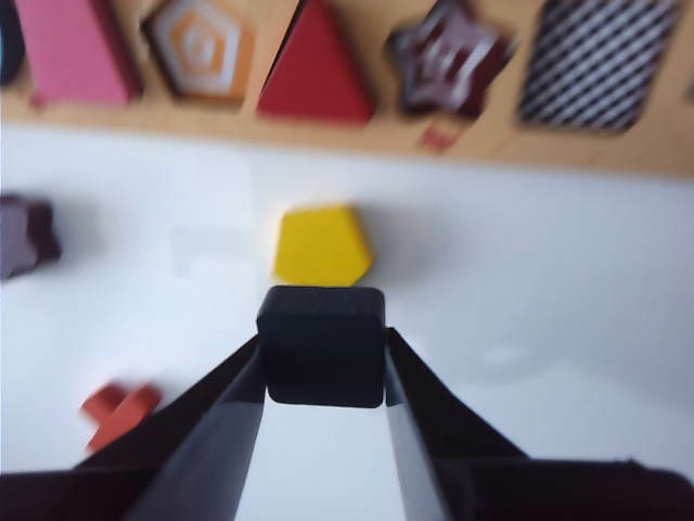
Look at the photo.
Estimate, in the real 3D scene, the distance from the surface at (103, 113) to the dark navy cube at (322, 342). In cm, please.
A straight line from the surface at (103, 113) to the dark navy cube at (322, 342) would be 11.8 cm long.

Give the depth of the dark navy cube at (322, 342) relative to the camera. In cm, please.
Looking through the camera, the dark navy cube at (322, 342) is about 11.4 cm away.

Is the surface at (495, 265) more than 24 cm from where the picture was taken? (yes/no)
No.

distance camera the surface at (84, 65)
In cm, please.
Relative to the camera, the surface at (84, 65) sits at a depth of 15.5 cm.

